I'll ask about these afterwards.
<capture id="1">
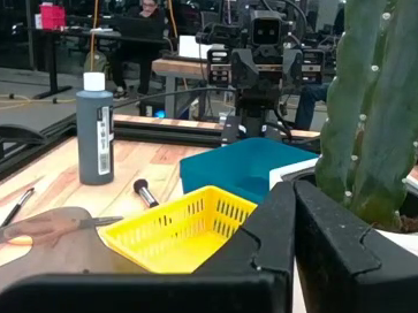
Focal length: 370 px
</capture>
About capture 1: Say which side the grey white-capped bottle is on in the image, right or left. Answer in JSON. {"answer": "left"}
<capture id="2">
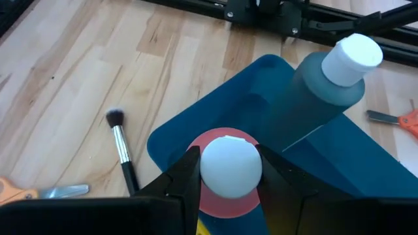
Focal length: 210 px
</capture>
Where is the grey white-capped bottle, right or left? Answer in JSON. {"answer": "right"}
